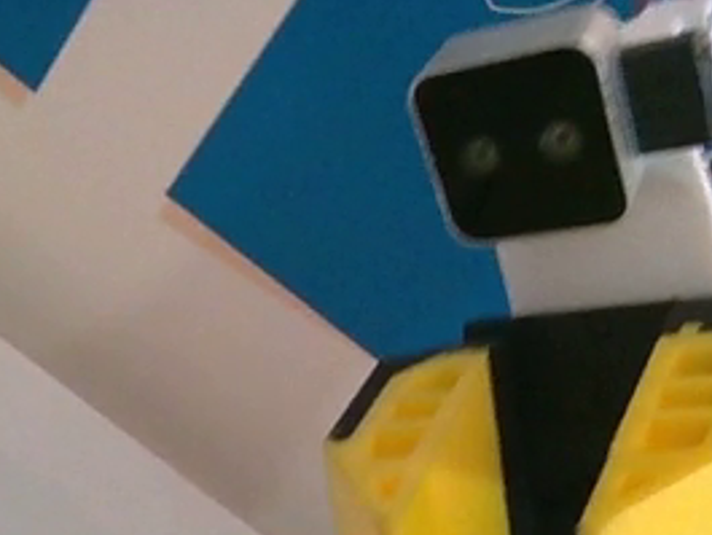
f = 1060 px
Along the camera's viewing axis, the surface at (x=423, y=358) is 23.1 cm out.
Between the surface at (x=307, y=76) and the surface at (x=654, y=114), the one that lies farther from the camera is the surface at (x=307, y=76).
Seen from the camera, the surface at (x=30, y=404) lies at a depth of 65.8 cm.
